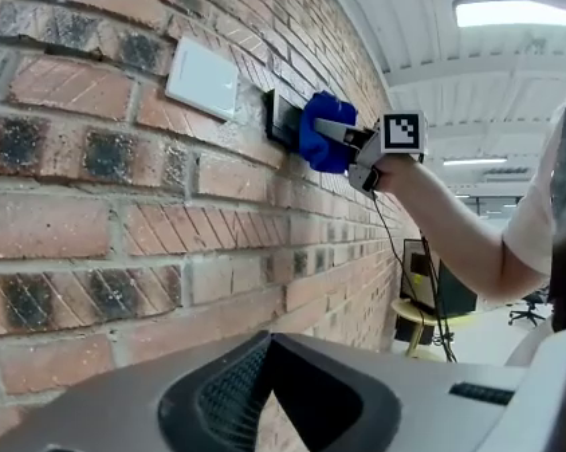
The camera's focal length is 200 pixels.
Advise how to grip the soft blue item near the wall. Pinch a bunched fold firmly
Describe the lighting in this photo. The scene is brightly lit, with the ceiling lights looking washed out.
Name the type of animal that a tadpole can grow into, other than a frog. A toad
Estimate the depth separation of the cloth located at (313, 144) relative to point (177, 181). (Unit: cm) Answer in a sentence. The extra depth of the cloth located at (313, 144) over point (177, 181) is 16.2 cm.
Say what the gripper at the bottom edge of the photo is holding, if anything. Nothing, it's empty
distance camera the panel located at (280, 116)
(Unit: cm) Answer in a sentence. The distance from the camera to the panel located at (280, 116) is 31.0 cm.
